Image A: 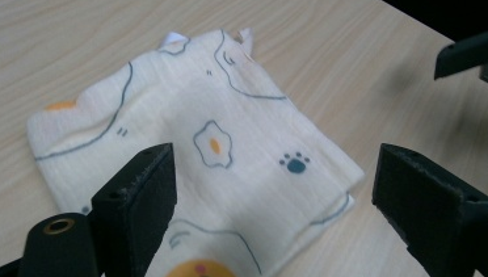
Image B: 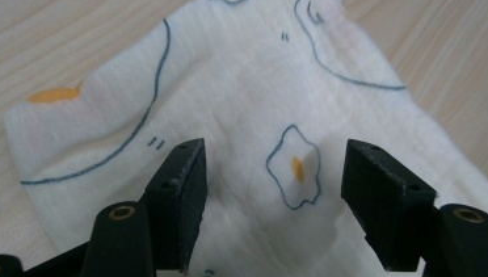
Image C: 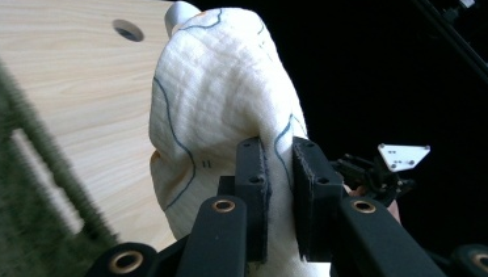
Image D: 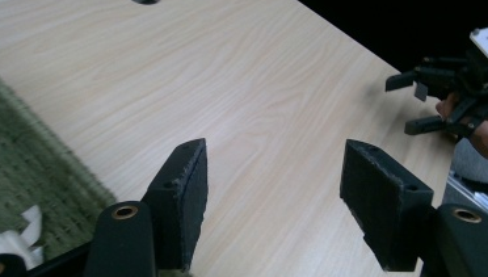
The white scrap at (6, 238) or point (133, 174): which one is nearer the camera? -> the white scrap at (6, 238)
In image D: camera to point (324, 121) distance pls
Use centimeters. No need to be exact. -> 39 centimetres
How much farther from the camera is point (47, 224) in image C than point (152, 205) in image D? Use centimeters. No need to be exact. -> 13 centimetres
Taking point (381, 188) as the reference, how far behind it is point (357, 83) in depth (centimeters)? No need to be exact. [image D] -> 38 centimetres
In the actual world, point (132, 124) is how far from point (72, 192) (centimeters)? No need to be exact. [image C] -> 21 centimetres
